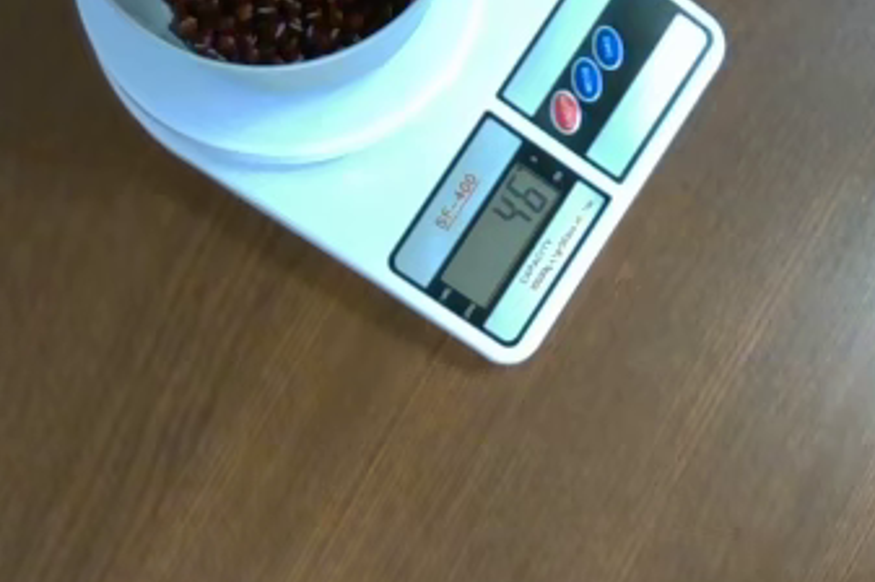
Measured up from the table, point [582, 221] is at 16 millimetres.
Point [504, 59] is 23 millimetres above the table.
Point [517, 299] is 16 millimetres above the table.
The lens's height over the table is 322 millimetres.
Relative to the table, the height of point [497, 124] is 21 millimetres.
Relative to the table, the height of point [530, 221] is 18 millimetres.
